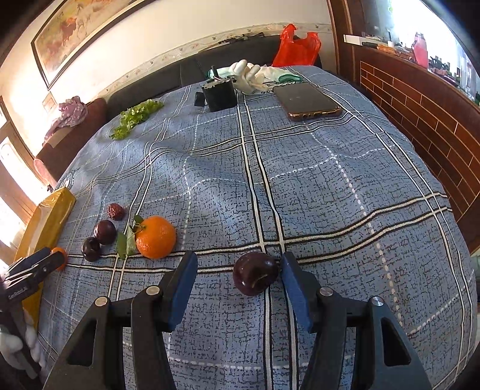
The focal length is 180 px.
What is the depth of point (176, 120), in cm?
30.5
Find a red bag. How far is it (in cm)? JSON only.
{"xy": [290, 53], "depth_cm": 70.7}
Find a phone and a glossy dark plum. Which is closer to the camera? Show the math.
Phone: pixel (302, 102), depth ≈ 22.6 cm
Glossy dark plum: pixel (255, 270), depth ≈ 10.3 cm
Compare the depths: 10.3 < 22.6
Closer: glossy dark plum
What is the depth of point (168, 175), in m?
0.210
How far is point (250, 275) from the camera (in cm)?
10.2
